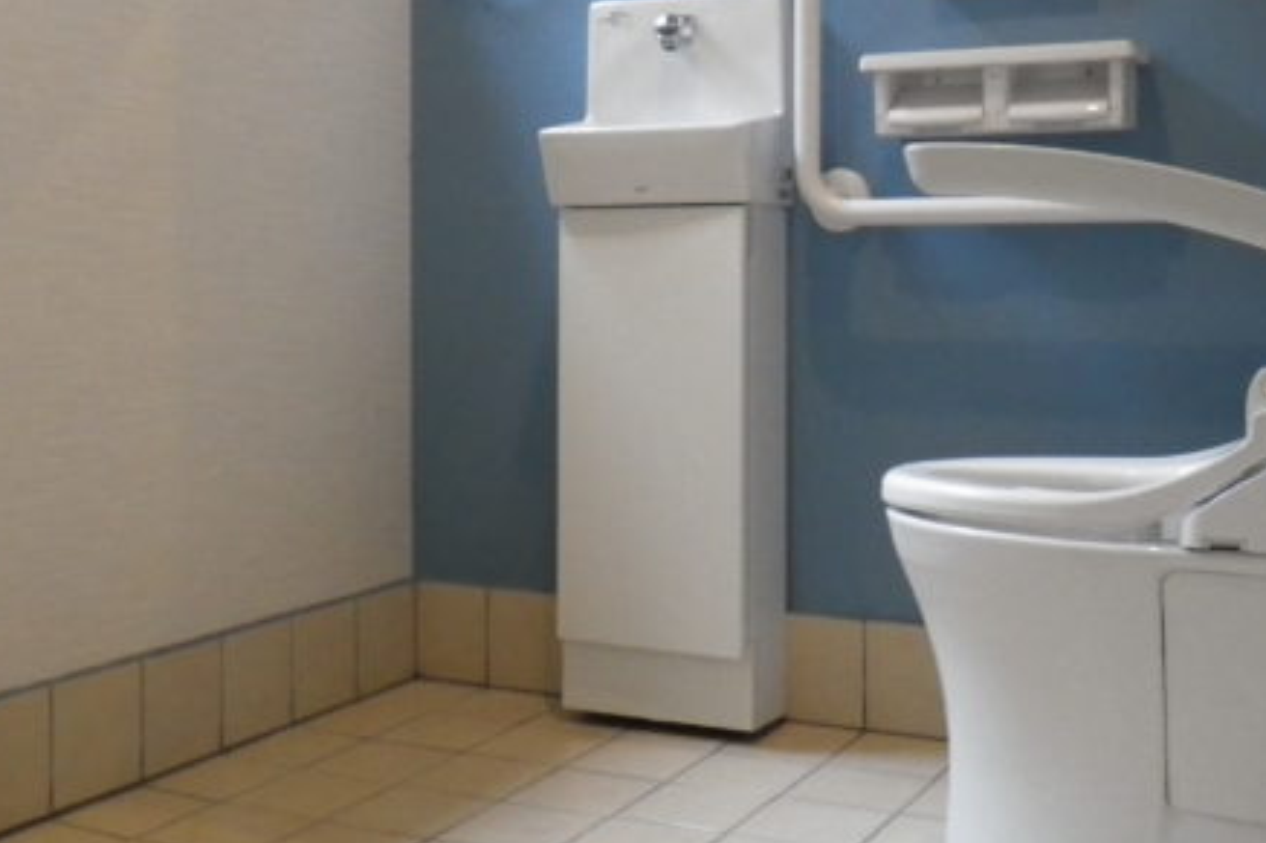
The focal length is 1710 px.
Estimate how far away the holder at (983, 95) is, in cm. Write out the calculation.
Edge pixels: (871, 96), (1137, 84)
True size ≈ 34.4 cm
Apparent size = √((1137 - 871)² + (96 - 84)²) = 266 px
Depth = focal length · true size / apparent size = 1710 · 34.4 / 266 = 221.1 cm
